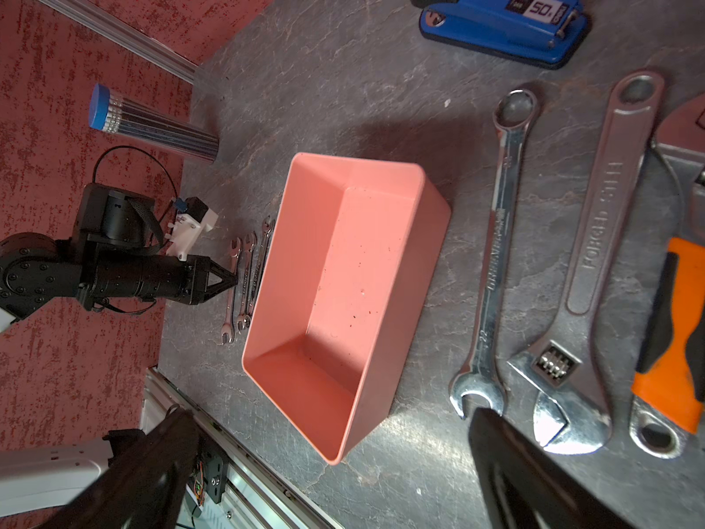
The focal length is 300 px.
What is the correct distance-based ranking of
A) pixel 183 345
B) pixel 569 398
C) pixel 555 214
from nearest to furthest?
pixel 569 398
pixel 555 214
pixel 183 345

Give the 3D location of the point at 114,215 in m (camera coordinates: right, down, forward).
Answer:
(-0.275, -0.053, 0.318)

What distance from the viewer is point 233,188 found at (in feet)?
1.774

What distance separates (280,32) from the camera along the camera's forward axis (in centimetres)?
49.3

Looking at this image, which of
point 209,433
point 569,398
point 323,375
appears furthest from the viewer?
point 209,433

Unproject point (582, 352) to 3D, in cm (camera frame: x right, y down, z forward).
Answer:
(15.6, 5.6, 21.9)

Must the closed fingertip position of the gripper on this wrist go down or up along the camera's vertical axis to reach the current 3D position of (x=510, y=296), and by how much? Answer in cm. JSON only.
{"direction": "up", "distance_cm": 2.5}

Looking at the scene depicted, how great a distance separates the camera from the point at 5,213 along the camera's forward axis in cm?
50.2

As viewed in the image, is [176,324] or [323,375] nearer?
[323,375]

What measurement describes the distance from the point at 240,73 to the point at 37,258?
0.468m

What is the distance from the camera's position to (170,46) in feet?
2.188

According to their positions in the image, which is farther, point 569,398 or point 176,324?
point 176,324

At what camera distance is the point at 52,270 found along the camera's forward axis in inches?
11.02

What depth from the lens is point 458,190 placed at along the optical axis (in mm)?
289

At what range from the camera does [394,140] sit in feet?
1.104

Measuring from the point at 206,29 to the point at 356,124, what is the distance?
50.6 cm

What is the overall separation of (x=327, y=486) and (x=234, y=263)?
1.133ft

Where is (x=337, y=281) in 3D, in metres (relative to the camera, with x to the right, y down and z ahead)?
(-0.020, 0.019, 0.362)

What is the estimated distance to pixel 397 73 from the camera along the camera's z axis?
0.341 meters

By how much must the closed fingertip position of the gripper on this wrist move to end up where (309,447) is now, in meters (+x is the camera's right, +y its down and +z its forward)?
(-0.048, 0.164, 0.276)

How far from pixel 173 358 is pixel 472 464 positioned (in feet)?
2.054

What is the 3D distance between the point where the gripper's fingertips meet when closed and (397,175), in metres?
0.199

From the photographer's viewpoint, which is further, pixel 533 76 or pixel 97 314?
pixel 97 314

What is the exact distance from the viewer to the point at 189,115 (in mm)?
707

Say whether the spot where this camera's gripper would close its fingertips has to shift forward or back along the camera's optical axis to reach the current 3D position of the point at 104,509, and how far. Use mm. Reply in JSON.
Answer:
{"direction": "back", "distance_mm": 39}

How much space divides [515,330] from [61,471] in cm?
52.9

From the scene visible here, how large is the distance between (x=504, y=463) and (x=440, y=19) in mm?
358
